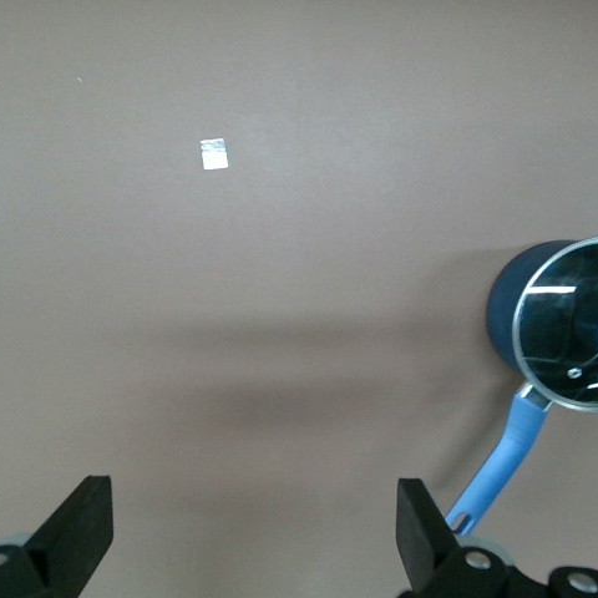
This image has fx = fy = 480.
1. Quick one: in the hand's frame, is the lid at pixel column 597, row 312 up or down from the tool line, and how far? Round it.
3 centimeters up.
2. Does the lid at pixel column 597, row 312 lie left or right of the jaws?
Right.
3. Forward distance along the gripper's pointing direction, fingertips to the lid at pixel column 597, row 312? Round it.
29 centimeters.
